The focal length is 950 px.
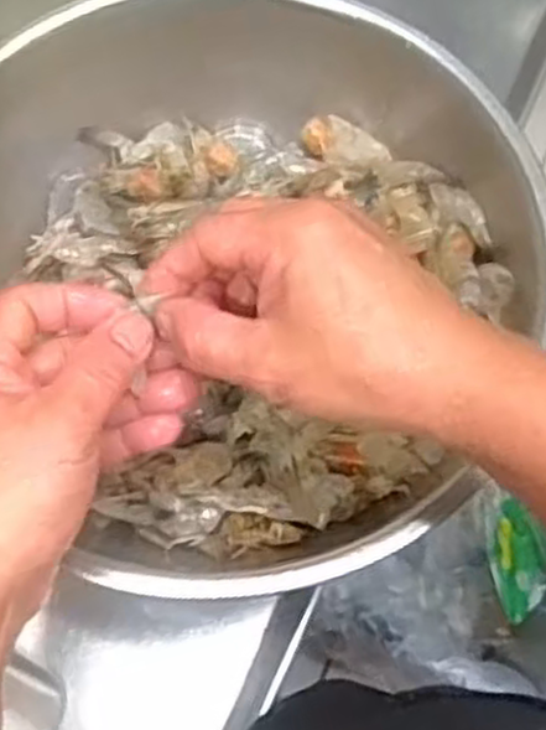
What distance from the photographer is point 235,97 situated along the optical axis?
0.57 meters

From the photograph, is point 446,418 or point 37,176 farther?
point 37,176

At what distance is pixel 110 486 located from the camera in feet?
1.58

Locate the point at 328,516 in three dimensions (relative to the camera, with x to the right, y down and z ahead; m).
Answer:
(0.026, 0.071, 0.461)

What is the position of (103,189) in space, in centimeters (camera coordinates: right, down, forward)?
(-9.9, -10.3, 54.4)

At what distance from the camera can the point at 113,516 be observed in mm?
480

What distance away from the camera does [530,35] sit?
63.8 centimetres

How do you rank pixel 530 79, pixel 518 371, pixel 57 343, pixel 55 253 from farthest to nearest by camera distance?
1. pixel 530 79
2. pixel 55 253
3. pixel 57 343
4. pixel 518 371

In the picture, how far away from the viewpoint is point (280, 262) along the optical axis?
33.4cm

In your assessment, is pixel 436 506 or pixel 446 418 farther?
pixel 436 506

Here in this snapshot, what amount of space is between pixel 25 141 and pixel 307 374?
0.28 m

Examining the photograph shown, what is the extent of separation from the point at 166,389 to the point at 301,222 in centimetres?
9.9

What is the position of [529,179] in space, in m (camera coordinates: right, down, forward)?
(0.128, -0.093, 0.478)

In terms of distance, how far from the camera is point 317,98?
570 millimetres

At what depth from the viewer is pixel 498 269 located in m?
0.48

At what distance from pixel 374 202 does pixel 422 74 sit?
0.08 meters

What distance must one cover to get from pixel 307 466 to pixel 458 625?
2.376 ft

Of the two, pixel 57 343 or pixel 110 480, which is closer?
pixel 57 343

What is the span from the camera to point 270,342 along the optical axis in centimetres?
34.0

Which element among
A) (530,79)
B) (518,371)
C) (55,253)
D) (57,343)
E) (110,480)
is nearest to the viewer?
(518,371)

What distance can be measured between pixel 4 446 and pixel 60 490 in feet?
0.08

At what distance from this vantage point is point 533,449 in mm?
323

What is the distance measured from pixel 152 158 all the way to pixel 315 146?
98 mm
